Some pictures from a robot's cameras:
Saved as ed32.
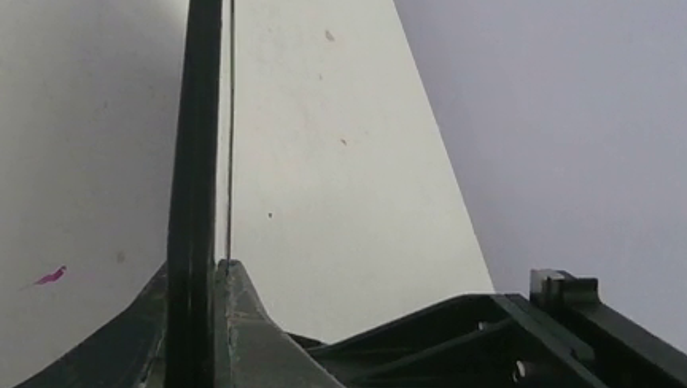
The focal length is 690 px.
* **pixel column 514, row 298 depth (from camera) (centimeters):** 21.6
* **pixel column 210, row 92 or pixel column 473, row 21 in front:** pixel column 210, row 92
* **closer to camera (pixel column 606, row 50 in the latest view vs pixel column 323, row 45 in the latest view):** pixel column 323, row 45 in the latest view
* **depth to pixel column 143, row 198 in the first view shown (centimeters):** 33.2
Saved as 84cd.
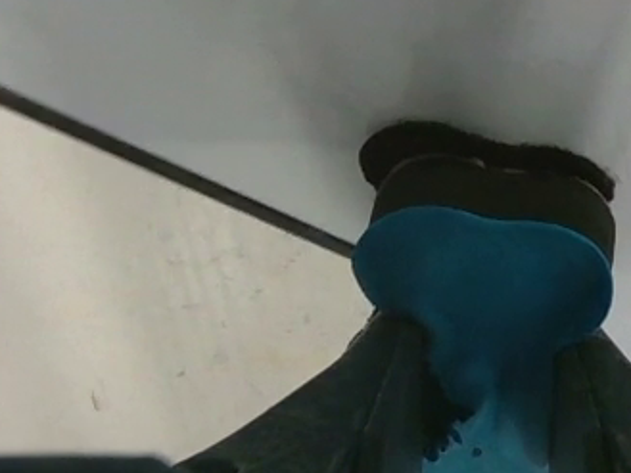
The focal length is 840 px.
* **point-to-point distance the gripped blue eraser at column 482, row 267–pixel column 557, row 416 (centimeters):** 2.5
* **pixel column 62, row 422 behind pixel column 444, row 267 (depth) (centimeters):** 11.3
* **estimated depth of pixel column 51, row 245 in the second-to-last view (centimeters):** 27.5
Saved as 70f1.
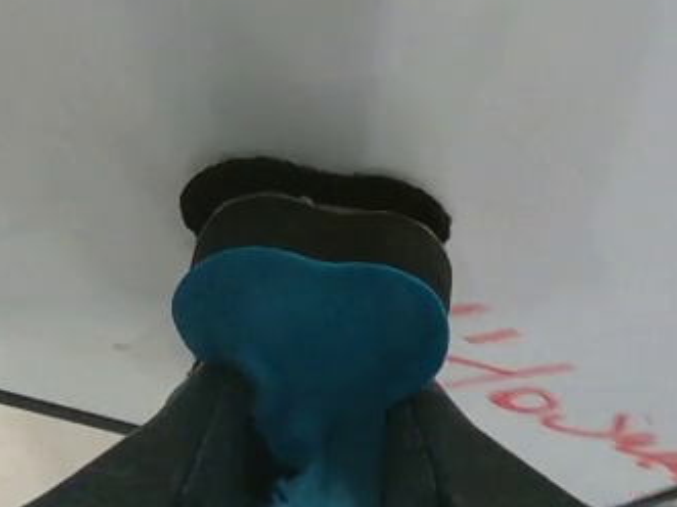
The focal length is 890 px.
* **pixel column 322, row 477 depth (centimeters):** 12.7
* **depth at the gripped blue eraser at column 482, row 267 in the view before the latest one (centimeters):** 11.3
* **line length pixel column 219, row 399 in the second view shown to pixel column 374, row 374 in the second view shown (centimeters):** 12.4
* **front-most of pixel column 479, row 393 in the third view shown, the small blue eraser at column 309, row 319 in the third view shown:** small blue eraser at column 309, row 319 in the third view shown
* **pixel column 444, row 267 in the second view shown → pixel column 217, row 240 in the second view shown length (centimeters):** 9.2
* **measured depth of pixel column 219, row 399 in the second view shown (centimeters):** 22.3
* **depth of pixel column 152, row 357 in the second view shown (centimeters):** 21.6
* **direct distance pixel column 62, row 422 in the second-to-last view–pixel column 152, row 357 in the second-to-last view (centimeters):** 3.1
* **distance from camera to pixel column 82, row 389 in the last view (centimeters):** 22.9
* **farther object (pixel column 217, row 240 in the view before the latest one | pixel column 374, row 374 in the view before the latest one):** pixel column 217, row 240 in the view before the latest one
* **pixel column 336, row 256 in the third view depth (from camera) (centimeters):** 11.4
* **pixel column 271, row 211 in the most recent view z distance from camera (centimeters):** 12.2
